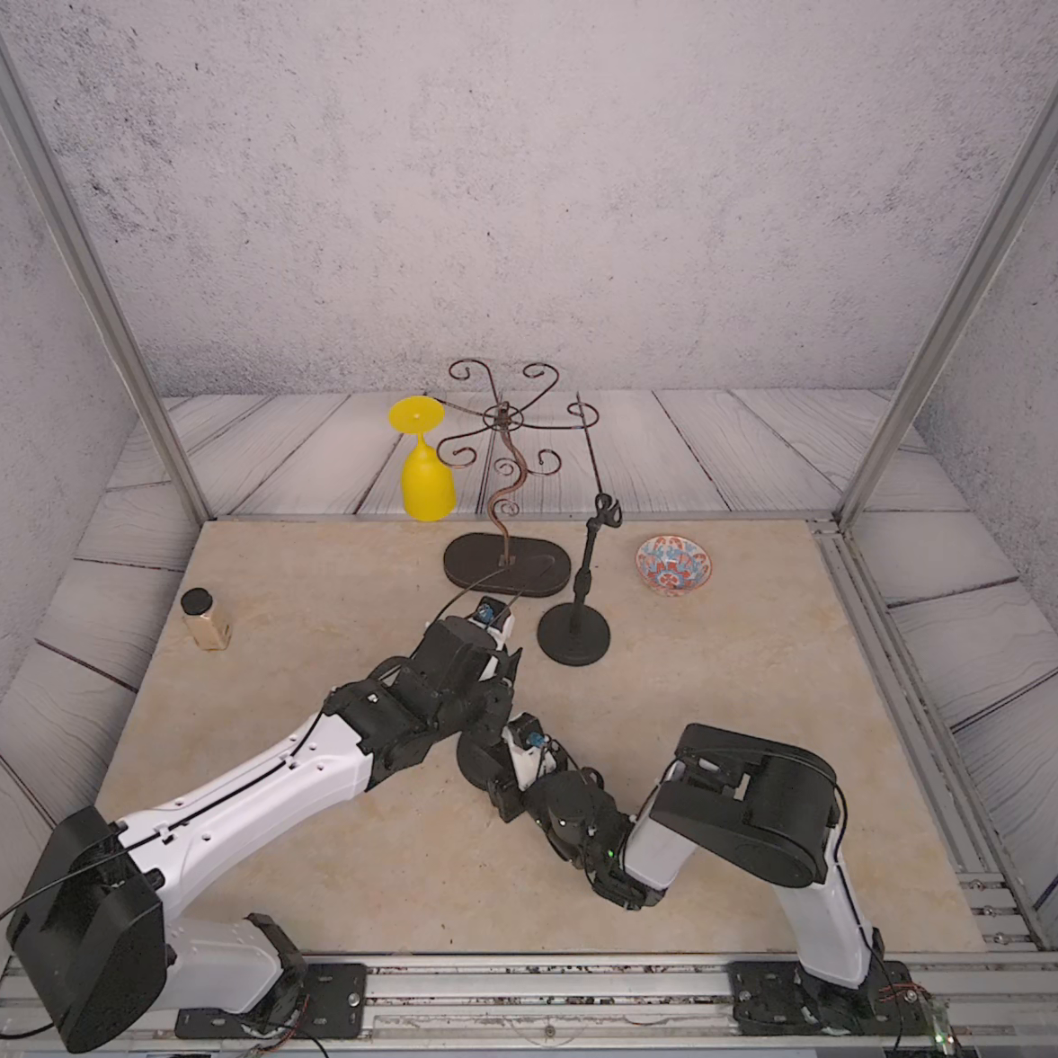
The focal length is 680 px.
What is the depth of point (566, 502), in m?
1.25
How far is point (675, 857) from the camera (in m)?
0.64
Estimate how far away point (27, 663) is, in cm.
79.1
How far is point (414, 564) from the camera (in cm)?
116.7
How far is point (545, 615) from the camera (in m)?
1.09
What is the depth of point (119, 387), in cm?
102.2
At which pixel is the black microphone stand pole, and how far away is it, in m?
(608, 511), 0.911 m
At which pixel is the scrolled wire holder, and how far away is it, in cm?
(456, 448), 86.1 cm
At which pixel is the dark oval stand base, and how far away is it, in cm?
(465, 544), 118.7 cm
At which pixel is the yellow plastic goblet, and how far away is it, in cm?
(429, 487), 98.1 cm
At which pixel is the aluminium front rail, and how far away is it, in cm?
(605, 1002), 75.4 cm
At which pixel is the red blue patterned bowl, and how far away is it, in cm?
(673, 565), 114.0 cm
